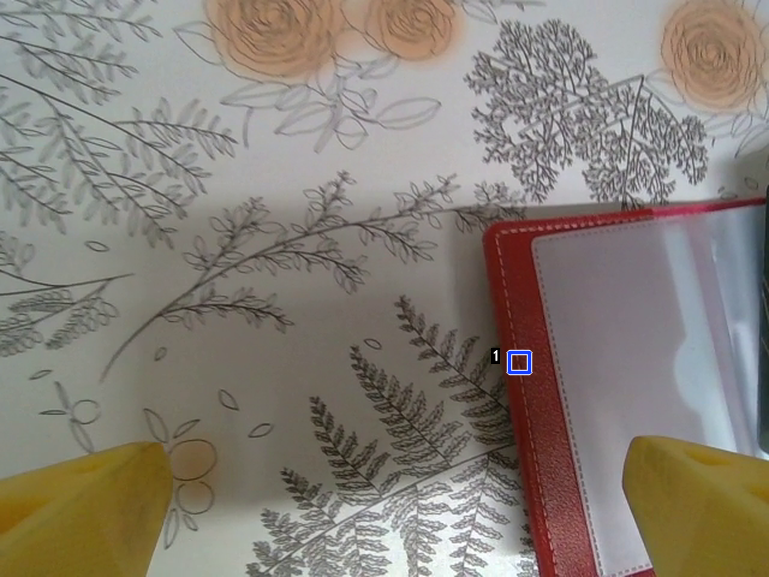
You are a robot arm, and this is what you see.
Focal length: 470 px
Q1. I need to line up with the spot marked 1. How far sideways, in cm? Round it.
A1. 3 to the right

